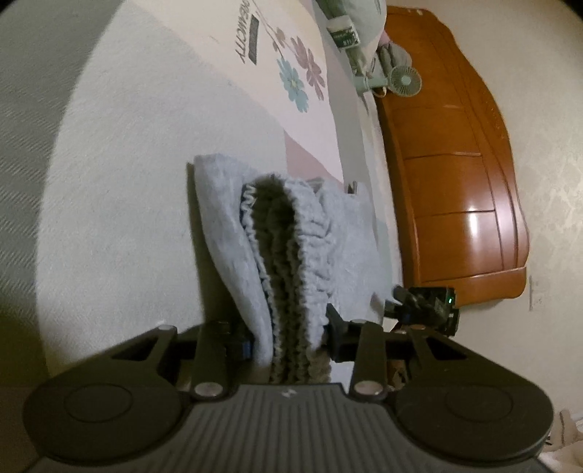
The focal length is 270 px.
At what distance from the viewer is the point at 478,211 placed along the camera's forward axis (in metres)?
0.936

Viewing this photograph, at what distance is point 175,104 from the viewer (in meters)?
0.115

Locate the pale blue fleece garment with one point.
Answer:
[328, 233]

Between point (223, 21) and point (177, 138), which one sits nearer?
point (177, 138)

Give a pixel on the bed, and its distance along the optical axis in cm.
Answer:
(146, 164), 10.0 cm

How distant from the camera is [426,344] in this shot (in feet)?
0.259

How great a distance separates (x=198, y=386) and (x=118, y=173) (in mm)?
81

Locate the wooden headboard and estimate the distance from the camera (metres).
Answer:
(456, 182), 0.968 metres

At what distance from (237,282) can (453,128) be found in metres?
1.295

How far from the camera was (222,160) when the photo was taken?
12.2cm

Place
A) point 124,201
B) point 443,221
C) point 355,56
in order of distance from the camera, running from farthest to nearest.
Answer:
point 443,221 > point 355,56 > point 124,201

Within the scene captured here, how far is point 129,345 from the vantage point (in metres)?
0.078

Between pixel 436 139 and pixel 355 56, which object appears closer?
pixel 355 56

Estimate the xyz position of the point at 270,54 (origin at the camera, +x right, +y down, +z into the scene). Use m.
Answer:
(-0.018, -0.195, 0.227)

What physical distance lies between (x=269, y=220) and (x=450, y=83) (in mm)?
1463

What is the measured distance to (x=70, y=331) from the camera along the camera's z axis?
0.212ft

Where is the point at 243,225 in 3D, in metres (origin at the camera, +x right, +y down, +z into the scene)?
(-0.020, -0.009, 0.120)

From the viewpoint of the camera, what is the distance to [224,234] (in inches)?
4.54

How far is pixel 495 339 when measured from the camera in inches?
37.81

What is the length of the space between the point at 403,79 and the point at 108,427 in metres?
0.896
